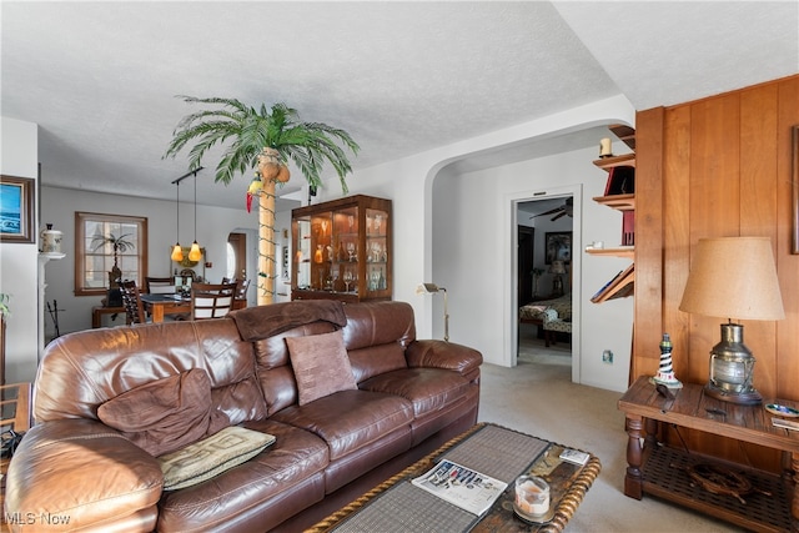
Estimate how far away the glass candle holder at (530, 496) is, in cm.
126.4
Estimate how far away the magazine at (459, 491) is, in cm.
141.4
